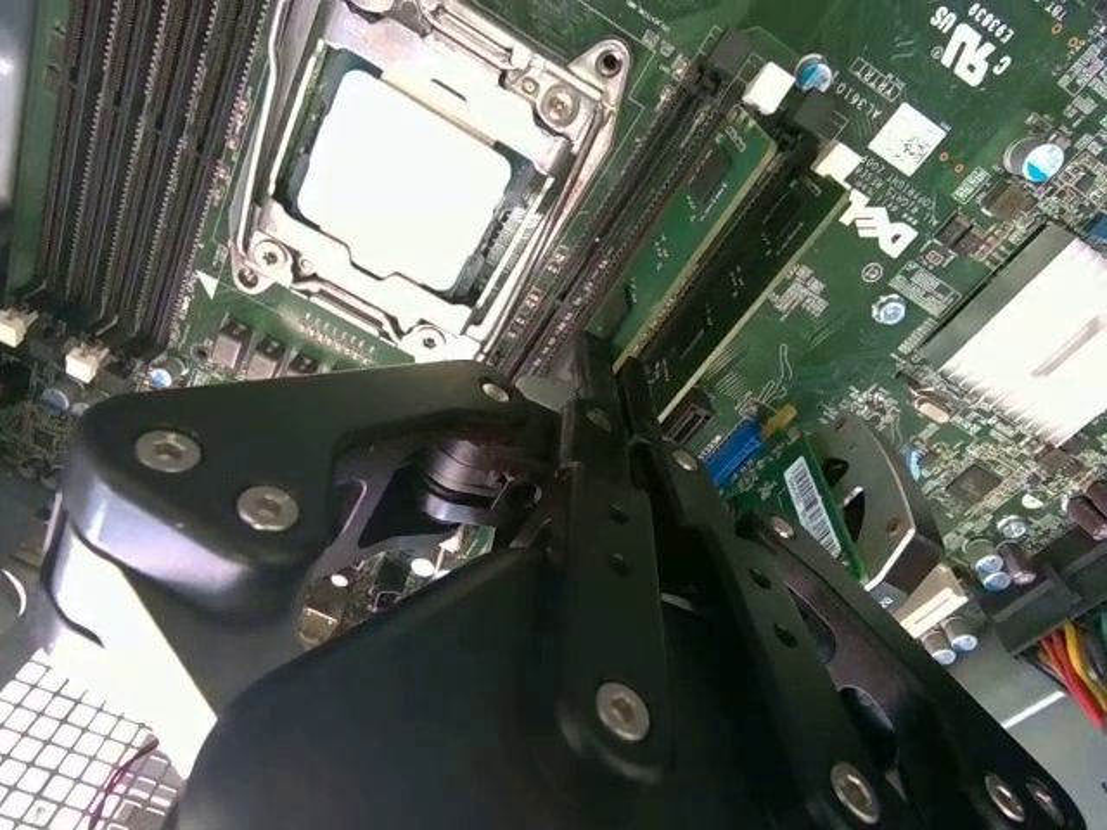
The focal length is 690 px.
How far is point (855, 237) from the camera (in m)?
0.168
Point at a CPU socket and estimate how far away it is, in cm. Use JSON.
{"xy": [428, 154], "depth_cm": 15.8}
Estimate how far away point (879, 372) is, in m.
0.186
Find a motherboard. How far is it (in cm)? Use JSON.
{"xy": [827, 208], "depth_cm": 13.5}
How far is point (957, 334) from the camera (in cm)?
17.0
